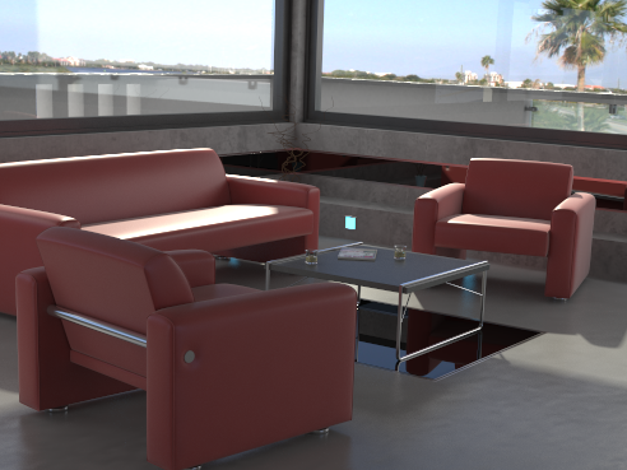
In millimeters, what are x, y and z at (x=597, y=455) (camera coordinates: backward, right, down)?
(-4847, 1237, 960)

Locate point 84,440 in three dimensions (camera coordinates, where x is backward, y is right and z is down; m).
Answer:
(-4.84, -0.99, 0.88)

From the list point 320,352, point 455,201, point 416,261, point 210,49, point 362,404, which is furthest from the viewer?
point 210,49

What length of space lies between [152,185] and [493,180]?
260cm

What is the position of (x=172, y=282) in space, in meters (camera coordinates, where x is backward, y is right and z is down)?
(-4.48, -0.56, 0.19)

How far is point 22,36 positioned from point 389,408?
4476 millimetres

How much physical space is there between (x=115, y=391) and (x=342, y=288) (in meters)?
1.25

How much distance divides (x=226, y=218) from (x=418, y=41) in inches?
133

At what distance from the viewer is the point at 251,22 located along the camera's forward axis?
34.3ft

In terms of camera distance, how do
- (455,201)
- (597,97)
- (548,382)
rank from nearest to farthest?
(548,382) < (455,201) < (597,97)

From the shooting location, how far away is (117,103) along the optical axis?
30.2ft

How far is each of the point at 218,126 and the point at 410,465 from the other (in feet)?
19.3

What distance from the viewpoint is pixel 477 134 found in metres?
9.95

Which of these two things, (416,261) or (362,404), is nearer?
(362,404)

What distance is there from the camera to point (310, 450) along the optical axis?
4799 millimetres

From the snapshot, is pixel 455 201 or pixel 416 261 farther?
pixel 455 201

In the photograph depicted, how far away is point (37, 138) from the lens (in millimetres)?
8389

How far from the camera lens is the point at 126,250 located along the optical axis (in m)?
4.52

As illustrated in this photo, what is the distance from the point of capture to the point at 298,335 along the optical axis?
15.6 ft

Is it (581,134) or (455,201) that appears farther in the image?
(581,134)

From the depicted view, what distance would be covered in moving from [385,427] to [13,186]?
327 cm

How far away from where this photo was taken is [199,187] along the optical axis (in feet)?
28.1

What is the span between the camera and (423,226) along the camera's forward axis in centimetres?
815
